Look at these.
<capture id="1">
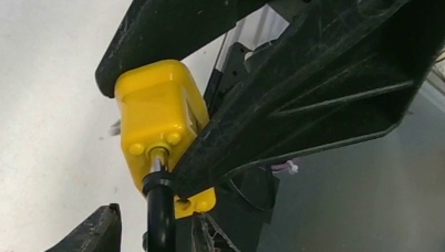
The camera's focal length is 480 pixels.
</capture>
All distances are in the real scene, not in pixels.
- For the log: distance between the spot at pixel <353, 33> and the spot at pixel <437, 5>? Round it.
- 3 cm.
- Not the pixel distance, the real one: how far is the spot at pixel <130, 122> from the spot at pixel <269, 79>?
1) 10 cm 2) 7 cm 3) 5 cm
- 3
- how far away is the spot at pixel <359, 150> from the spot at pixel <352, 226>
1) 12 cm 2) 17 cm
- 1
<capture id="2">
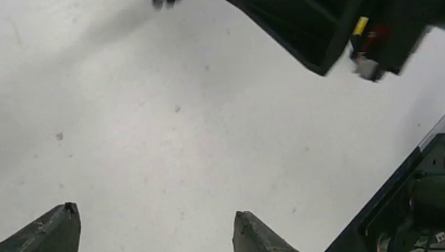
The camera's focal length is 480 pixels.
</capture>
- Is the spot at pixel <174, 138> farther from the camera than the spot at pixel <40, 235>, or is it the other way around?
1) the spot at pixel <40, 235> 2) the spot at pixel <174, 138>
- 2
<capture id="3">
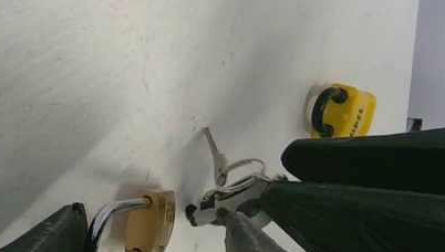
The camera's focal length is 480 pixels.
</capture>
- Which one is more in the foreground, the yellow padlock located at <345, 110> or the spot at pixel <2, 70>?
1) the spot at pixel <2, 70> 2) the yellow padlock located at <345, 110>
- 1
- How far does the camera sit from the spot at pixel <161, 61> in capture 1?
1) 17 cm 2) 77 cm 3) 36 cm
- 1
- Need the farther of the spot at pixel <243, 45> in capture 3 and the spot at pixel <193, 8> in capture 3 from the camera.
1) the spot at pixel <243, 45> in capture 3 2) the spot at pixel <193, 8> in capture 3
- 1
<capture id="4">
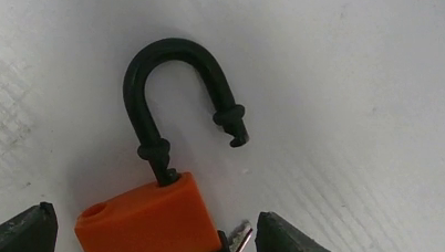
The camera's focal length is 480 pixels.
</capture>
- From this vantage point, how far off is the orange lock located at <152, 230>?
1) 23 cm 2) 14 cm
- 2
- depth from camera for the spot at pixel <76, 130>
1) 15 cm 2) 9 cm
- 1
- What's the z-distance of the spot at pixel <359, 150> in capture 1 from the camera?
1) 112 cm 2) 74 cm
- 2
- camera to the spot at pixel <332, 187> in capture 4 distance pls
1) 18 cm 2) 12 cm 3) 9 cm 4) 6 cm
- 1
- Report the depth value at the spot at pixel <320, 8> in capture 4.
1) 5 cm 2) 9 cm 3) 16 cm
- 3
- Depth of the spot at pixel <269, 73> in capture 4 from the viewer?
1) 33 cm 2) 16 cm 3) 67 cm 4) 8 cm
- 2
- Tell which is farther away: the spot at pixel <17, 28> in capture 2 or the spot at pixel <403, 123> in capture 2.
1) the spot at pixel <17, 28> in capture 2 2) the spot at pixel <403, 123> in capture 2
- 2
